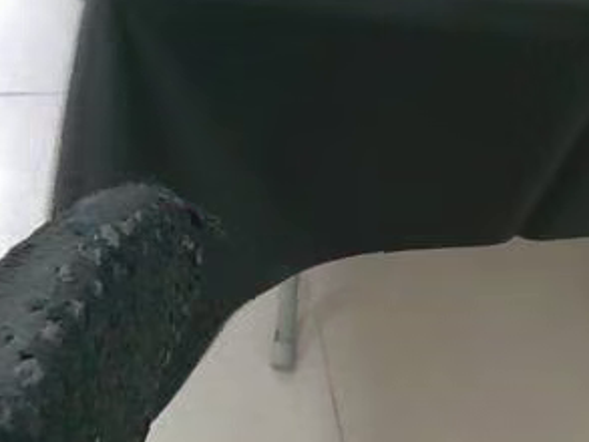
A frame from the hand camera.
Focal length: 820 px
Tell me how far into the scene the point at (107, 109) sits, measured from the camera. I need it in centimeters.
24.6 centimetres from the camera.
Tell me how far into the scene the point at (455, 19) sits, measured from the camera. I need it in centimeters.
25.4 centimetres from the camera.
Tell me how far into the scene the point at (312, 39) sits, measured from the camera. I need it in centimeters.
24.6 centimetres from the camera.
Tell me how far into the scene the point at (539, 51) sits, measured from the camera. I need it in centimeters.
27.2 centimetres from the camera.
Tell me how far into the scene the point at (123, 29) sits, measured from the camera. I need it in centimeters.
23.0 centimetres from the camera.
